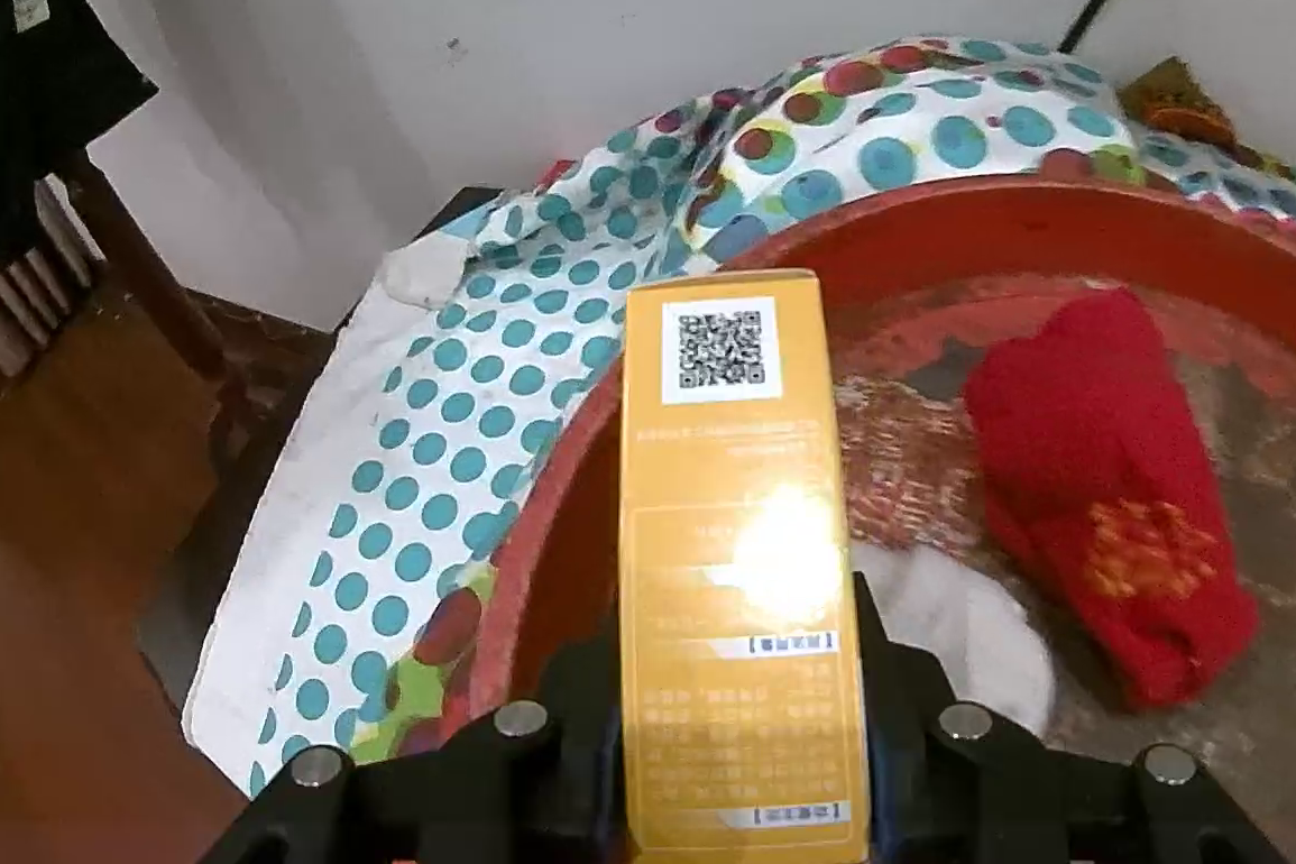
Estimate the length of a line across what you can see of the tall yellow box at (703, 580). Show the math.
True size ~ 3.0 cm
Edges: (621, 585), (849, 573)
Apparent size = sqrt((849 - 621)**2 + (585 - 573)**2) = 228 px
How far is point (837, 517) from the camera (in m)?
0.090
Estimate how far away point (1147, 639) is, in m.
0.131
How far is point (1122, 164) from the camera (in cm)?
25.5
